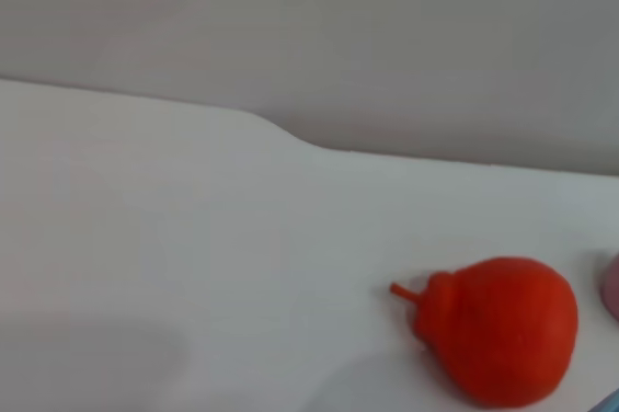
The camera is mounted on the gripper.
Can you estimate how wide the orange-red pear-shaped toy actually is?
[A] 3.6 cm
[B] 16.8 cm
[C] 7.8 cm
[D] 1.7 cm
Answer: [C]
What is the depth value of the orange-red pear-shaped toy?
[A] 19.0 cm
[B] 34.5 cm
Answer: [B]
